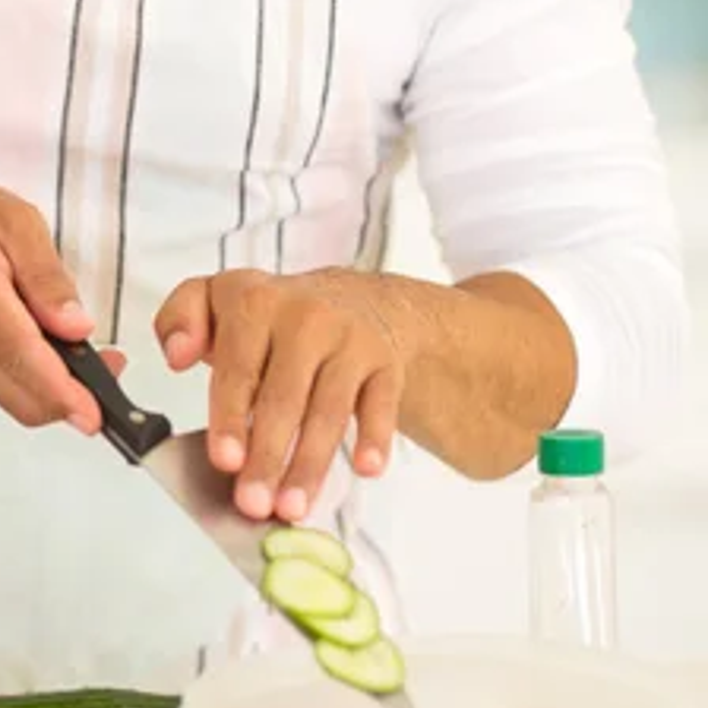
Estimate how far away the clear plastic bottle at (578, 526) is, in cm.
185.5
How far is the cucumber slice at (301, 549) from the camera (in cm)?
174.0
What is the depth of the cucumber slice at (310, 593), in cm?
170.8
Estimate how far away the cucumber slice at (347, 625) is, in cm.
169.7
